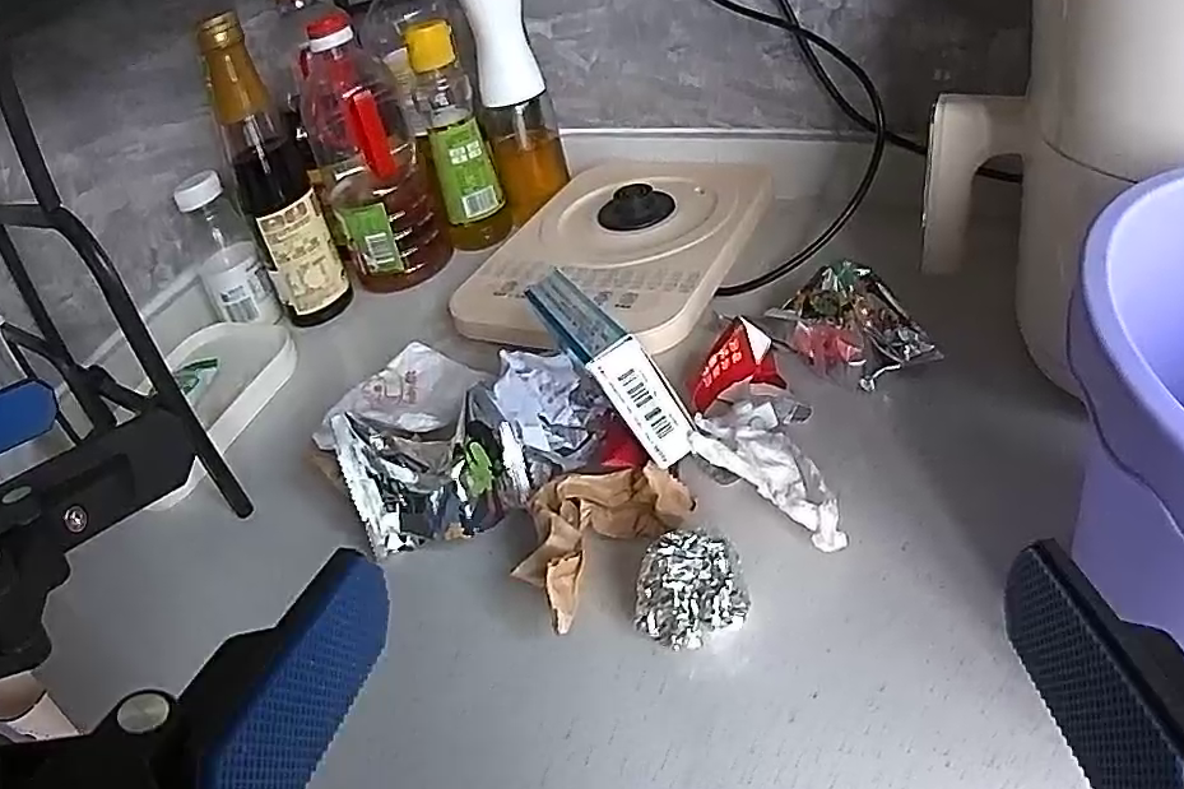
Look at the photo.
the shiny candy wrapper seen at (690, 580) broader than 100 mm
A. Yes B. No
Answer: B
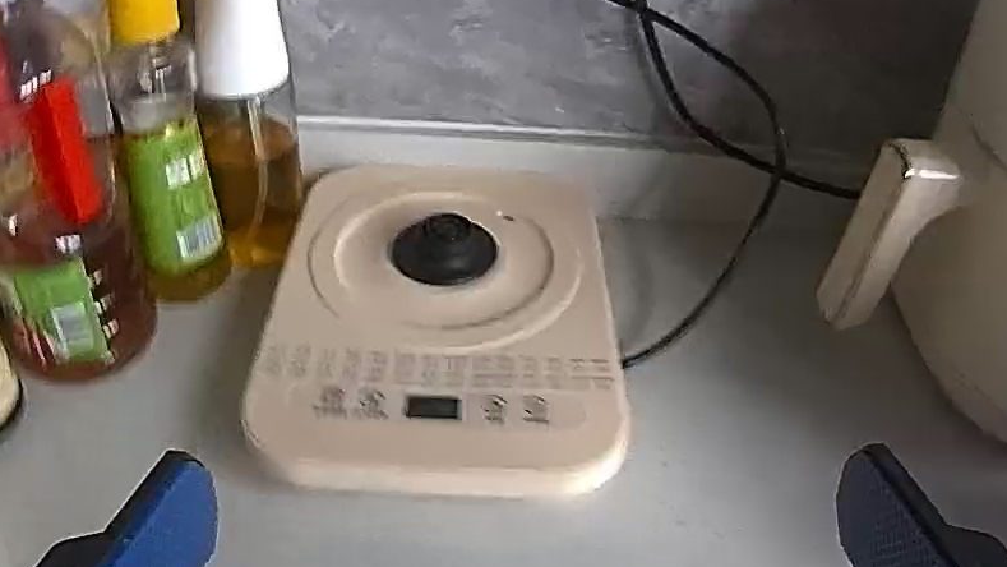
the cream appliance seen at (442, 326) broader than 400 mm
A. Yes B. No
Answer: B
